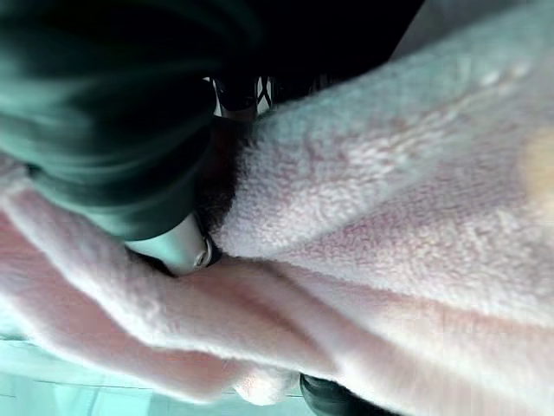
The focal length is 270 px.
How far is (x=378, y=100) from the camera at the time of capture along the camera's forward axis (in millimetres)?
72

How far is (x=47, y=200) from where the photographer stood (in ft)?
0.275

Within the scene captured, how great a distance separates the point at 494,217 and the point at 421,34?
61 millimetres

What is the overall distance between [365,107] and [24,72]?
0.244 feet

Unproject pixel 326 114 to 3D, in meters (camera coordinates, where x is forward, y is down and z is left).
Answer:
(0.077, -0.030, -0.018)

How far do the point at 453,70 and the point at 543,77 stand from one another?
0.020 metres

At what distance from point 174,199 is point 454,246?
9.6cm

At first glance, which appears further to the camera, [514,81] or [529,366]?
[529,366]

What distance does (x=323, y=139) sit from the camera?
0.258ft

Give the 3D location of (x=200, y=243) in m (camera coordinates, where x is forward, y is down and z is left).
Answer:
(0.089, 0.007, 0.020)

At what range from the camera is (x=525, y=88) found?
0.207ft

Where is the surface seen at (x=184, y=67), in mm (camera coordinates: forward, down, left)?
(64, -36, 18)

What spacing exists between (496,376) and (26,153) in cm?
15.7

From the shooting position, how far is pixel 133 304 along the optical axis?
0.292ft

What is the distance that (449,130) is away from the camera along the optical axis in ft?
0.231

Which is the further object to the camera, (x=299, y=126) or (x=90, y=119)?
(x=299, y=126)

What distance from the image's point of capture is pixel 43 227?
3.28 inches

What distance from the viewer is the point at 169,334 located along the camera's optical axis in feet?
0.289

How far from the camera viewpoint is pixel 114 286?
89mm

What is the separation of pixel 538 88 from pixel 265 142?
6.8cm

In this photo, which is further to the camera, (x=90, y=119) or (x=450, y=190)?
(x=450, y=190)
